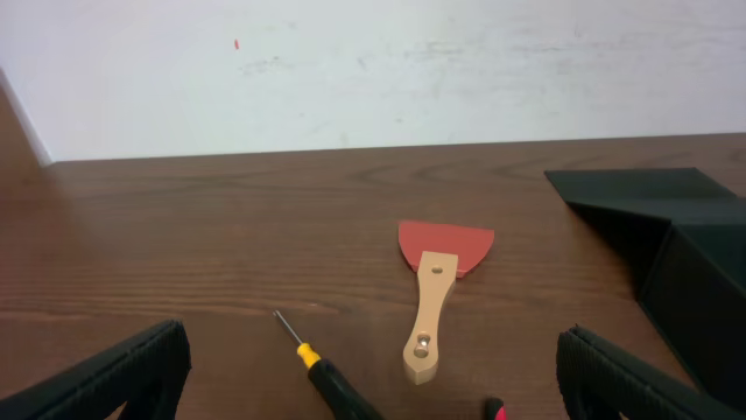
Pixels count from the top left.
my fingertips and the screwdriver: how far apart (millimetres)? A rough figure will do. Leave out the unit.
182
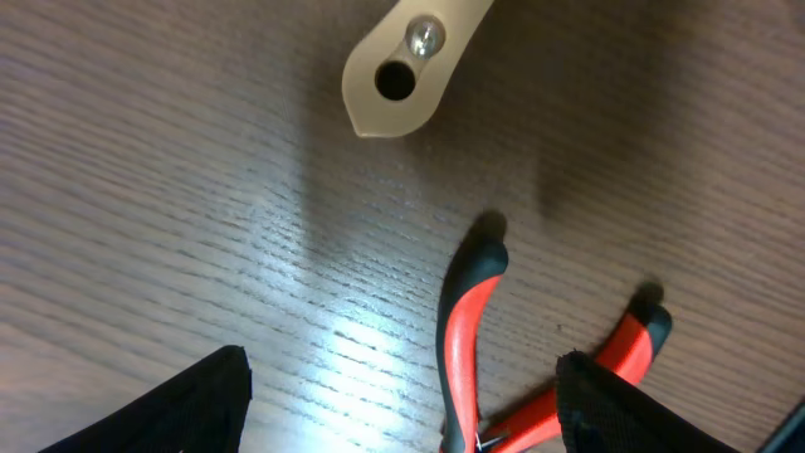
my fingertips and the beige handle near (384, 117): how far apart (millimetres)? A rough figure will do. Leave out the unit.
62
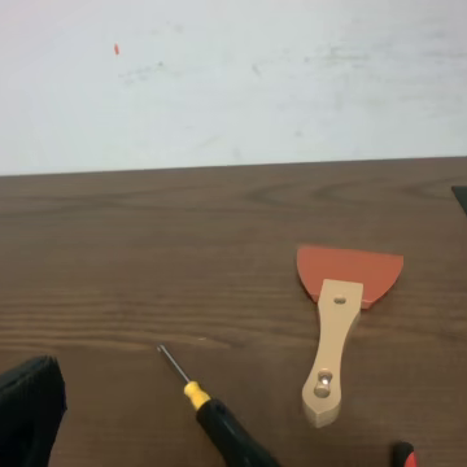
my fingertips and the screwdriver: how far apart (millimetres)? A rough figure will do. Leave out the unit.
184
